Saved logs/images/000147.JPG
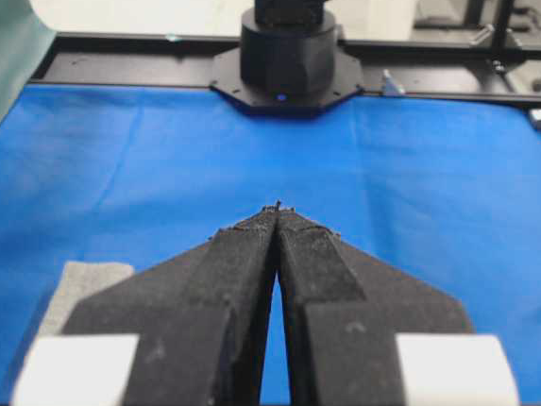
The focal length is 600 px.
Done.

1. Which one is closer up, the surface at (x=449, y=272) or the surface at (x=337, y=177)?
the surface at (x=449, y=272)
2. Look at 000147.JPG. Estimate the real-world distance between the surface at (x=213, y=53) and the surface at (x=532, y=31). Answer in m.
about 2.810 meters
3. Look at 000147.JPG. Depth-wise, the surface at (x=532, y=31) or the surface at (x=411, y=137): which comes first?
the surface at (x=411, y=137)
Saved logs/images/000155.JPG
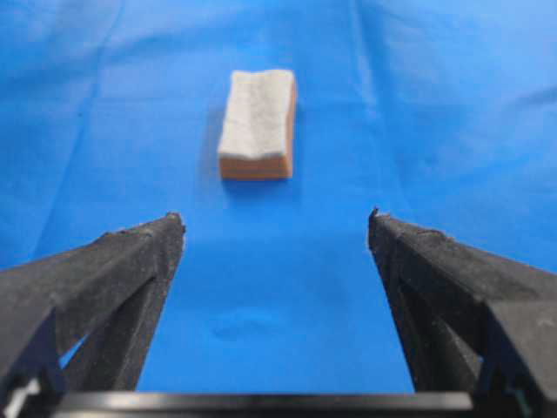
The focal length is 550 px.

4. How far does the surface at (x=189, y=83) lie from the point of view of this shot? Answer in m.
about 0.545 meters
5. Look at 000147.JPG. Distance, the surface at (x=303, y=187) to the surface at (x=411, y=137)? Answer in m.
about 0.171 meters
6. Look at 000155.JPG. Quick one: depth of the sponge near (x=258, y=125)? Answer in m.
about 0.456 meters
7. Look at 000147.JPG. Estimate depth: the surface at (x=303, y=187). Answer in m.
about 0.621 meters
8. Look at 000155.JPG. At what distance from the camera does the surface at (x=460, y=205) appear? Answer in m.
about 0.417 meters
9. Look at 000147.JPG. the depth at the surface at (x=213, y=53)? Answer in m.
about 0.888 meters
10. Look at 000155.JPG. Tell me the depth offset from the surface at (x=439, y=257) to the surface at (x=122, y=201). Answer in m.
about 0.329 meters
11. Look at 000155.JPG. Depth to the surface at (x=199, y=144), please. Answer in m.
about 0.485 meters
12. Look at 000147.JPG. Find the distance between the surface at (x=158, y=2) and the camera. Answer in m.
about 2.523 meters
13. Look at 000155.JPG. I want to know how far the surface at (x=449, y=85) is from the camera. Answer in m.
about 0.516 meters
